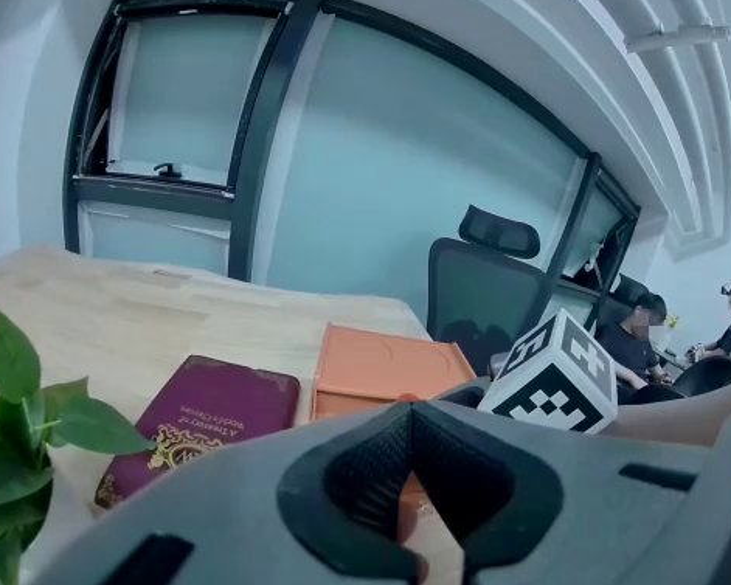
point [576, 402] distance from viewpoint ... 3.7 inches
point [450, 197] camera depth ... 39.1 inches
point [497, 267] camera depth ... 30.8 inches
